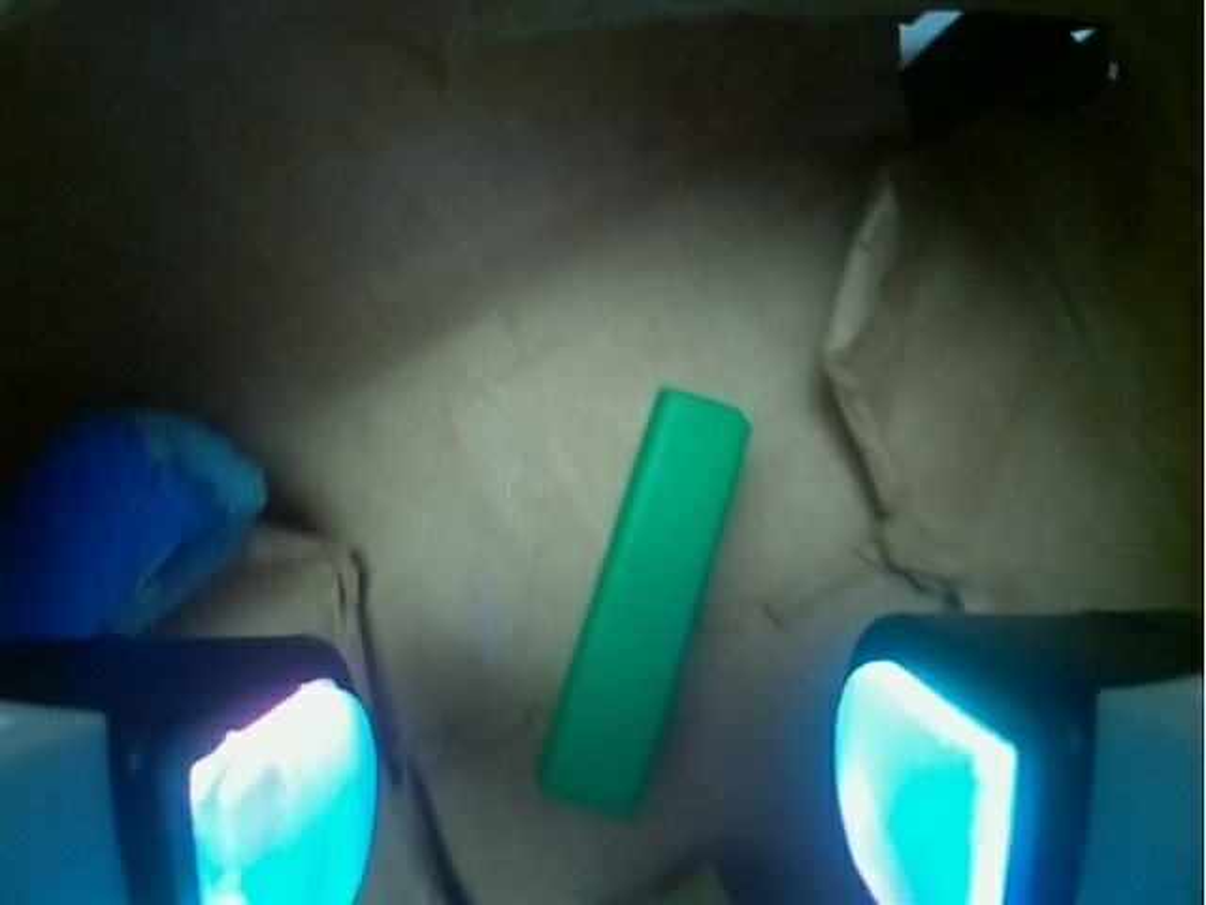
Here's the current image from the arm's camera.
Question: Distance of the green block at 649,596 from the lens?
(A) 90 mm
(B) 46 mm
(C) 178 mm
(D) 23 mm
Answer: (A)

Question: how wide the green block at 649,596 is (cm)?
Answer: 1.5 cm.

